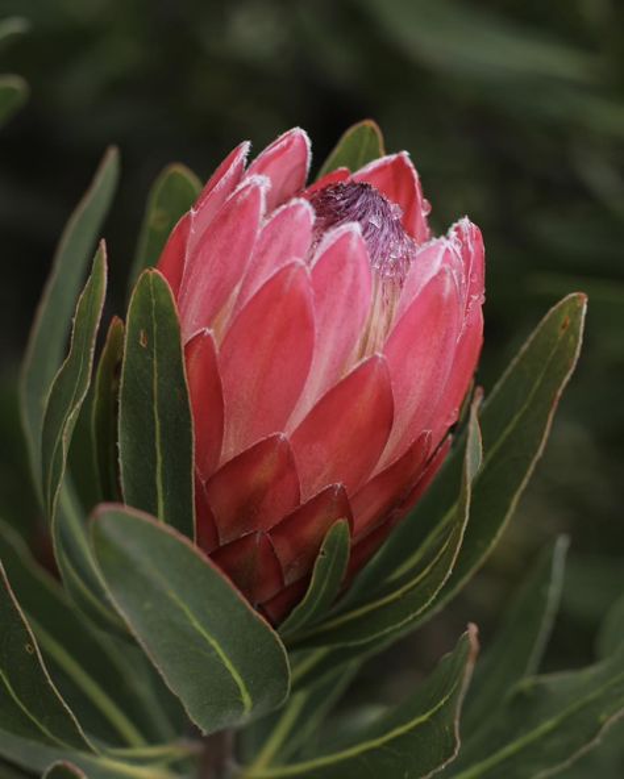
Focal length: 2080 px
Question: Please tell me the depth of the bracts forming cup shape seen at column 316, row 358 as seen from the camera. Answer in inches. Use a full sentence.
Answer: The distance from the camera to the bracts forming cup shape seen at column 316, row 358 is 16 inches.

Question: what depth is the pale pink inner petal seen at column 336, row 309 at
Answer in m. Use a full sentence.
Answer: From where the picture was taken, the pale pink inner petal seen at column 336, row 309 is about 0.40 metres away.

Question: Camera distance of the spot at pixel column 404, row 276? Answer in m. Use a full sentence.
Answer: The spot at pixel column 404, row 276 lies at roughly 0.41 metres from the camera.

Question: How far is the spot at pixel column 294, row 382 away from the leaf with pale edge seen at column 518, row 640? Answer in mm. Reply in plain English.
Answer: Straight-line distance, the spot at pixel column 294, row 382 to the leaf with pale edge seen at column 518, row 640: 150 millimetres.

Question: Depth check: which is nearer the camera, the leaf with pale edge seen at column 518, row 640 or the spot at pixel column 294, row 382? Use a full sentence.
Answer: When the leaf with pale edge seen at column 518, row 640 and the spot at pixel column 294, row 382 are compared by distance to the camera, the closer is the spot at pixel column 294, row 382.

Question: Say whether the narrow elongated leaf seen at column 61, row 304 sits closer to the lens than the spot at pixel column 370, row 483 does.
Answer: No.

